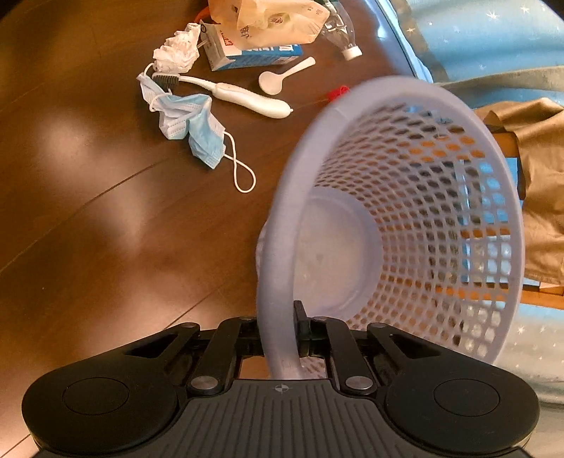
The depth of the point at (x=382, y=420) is 4.3 centimetres.
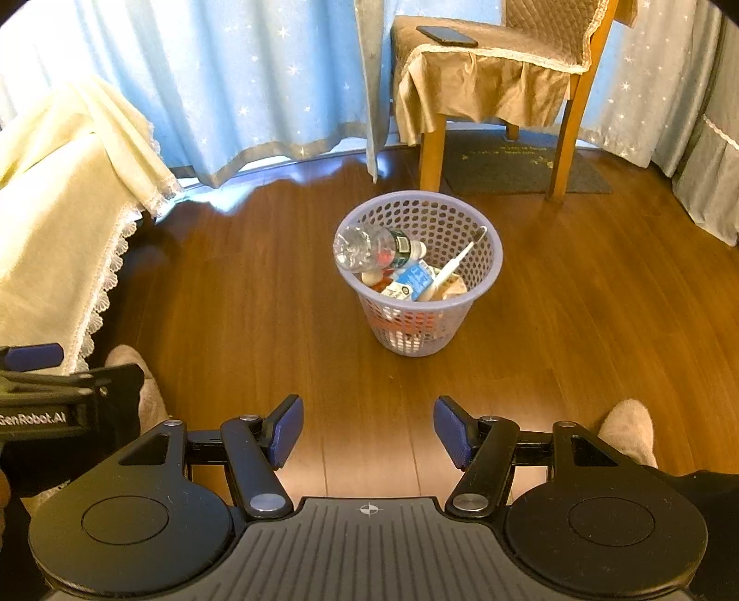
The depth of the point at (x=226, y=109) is 84.4 centimetres.
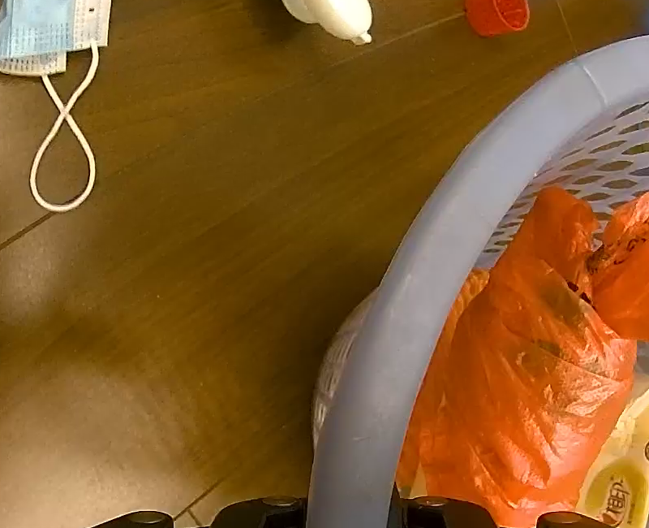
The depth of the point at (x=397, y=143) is 33.1 centimetres.
